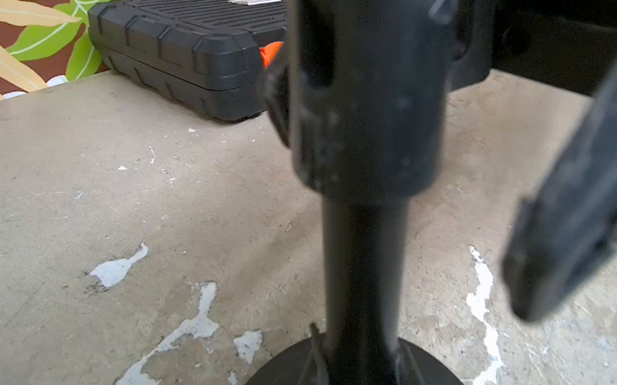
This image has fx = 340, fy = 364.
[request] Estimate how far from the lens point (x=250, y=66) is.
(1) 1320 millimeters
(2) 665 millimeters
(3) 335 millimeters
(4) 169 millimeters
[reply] 3
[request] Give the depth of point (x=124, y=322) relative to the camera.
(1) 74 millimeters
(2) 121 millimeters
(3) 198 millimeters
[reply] 3
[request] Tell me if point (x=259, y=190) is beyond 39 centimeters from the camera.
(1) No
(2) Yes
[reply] 1
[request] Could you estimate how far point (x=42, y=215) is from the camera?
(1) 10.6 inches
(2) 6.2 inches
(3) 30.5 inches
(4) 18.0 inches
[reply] 1
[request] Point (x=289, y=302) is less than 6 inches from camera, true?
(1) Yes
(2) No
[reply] 2
